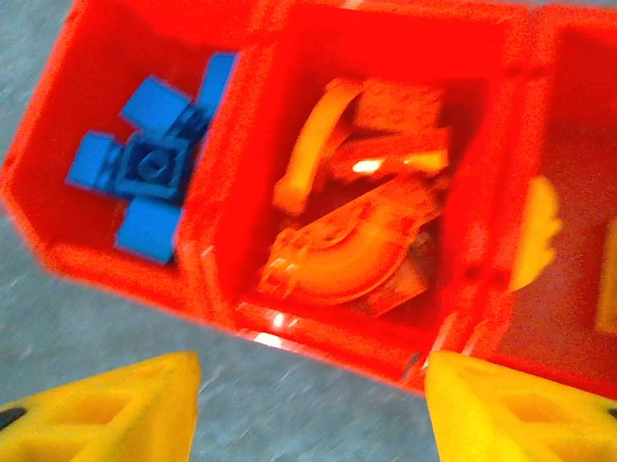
Someone behind the camera is looking at the blue legos at (146, 168). Which way should they turn their head to see the orange legos at (337, 242), left or right? Right
Coming at the orange legos at (337, 242) from the same side as the blue legos at (146, 168): is that the left or right in the camera image? Left
If you convert top-origin pixel y to y-up coordinates using y' = height - y, which has the smaller y', the blue legos at (146, 168) or the orange legos at (337, 242)? The orange legos
